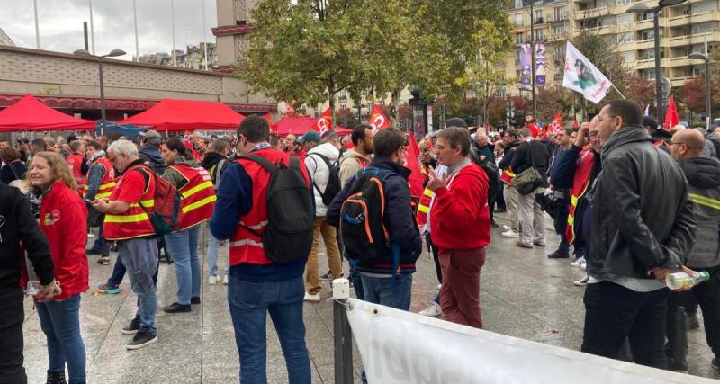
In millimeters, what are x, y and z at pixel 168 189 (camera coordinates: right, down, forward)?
(-1832, -26, 6027)

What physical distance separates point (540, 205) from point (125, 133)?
40.5ft

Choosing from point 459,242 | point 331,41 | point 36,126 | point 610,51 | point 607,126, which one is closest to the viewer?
point 607,126

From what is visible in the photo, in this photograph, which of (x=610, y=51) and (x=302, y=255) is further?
(x=610, y=51)

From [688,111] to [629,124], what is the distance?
7110 cm

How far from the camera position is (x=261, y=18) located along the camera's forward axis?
21047 millimetres

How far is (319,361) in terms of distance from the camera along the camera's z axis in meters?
5.09

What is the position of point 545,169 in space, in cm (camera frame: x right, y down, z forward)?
(302, -37, 1024)

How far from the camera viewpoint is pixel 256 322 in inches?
148

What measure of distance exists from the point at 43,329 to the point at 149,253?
4.44ft

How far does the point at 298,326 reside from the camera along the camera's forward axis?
12.9ft

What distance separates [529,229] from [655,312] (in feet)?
21.9

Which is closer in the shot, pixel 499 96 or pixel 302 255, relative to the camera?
pixel 302 255

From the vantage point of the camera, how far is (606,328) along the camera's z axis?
3.37m

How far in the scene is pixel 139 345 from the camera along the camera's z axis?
18.2ft

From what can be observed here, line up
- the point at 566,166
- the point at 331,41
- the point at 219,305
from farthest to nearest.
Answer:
1. the point at 331,41
2. the point at 219,305
3. the point at 566,166

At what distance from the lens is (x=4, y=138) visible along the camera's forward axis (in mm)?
20000

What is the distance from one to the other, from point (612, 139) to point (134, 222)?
4063mm

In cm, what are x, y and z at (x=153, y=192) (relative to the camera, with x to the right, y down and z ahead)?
(-192, 1, 585)

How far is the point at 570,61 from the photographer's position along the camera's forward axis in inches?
426

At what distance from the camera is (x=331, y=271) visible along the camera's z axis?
724 cm

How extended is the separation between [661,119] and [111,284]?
12.9 metres
